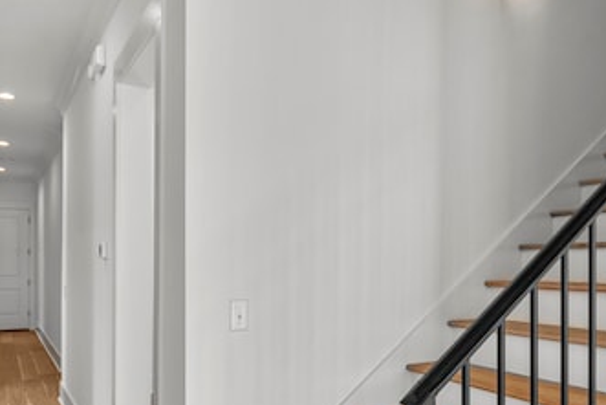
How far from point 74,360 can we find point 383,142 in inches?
128

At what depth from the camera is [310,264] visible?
2.15 meters

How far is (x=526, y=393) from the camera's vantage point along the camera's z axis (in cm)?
193

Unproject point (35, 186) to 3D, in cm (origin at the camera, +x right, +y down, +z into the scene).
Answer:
(-494, -28, 1036)

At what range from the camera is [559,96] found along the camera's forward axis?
3038 mm

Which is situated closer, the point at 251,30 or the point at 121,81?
the point at 251,30

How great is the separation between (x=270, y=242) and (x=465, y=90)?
1.23m

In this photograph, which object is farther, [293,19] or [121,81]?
[121,81]

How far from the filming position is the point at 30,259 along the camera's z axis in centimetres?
1027

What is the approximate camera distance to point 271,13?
2161mm

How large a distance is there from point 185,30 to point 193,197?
0.56 meters

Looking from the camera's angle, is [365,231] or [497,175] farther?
[497,175]

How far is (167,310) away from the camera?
2.07 metres

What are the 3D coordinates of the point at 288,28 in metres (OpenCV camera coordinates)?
(-0.06, -0.64, 2.19)

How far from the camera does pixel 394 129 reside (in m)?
2.43

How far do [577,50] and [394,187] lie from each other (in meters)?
1.47

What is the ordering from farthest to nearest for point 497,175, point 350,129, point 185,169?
point 497,175
point 350,129
point 185,169

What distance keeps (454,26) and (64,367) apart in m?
4.08

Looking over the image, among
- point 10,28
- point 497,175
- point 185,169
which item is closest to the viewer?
point 185,169

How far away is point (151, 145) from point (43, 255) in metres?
6.63

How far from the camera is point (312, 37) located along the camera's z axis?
7.38ft

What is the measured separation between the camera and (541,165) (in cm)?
293

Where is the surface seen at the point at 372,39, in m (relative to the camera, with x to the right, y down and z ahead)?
(0.28, -0.65, 2.41)
